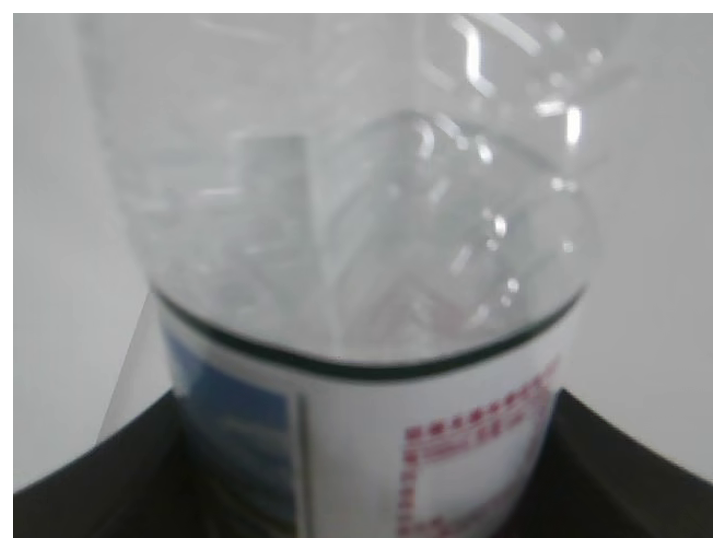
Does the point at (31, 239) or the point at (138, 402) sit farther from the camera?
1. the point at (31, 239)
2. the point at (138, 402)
2
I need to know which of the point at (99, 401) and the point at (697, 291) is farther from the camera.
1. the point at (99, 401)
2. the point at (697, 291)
1
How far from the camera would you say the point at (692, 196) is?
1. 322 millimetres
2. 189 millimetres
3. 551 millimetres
1
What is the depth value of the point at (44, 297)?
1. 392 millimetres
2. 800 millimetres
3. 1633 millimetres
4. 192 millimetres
1
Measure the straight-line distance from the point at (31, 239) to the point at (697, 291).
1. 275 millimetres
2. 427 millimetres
2
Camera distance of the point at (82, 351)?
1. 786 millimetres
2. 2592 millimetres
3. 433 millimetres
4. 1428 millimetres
3
